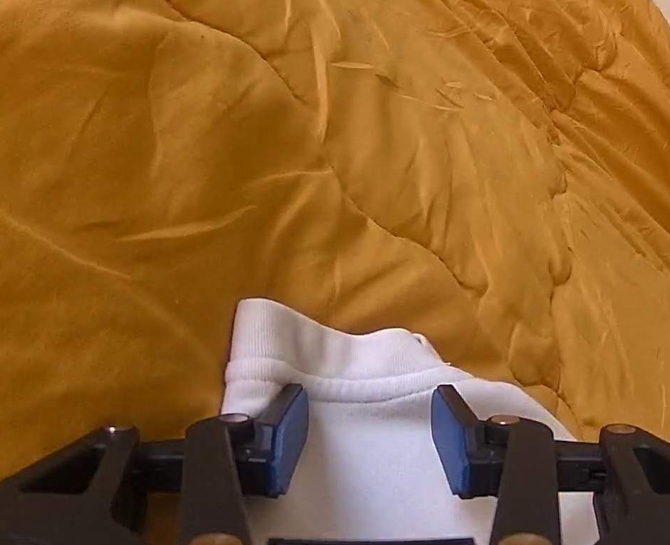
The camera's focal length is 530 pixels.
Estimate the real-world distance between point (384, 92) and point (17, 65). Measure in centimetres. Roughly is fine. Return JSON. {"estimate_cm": 18}
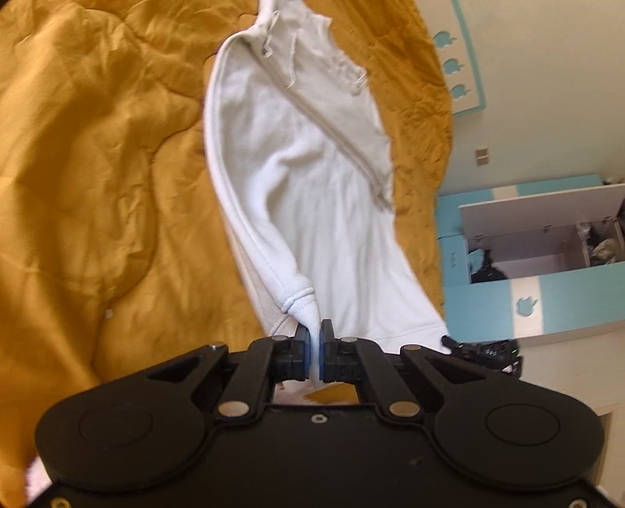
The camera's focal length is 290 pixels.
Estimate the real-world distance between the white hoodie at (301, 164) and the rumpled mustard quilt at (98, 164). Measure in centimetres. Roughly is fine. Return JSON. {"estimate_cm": 21}
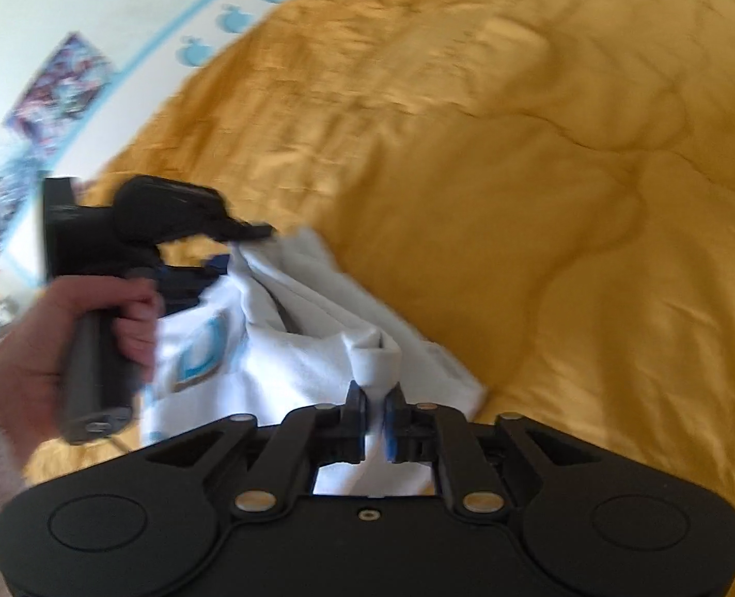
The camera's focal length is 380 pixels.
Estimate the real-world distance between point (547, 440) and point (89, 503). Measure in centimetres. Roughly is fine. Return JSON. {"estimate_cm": 9}
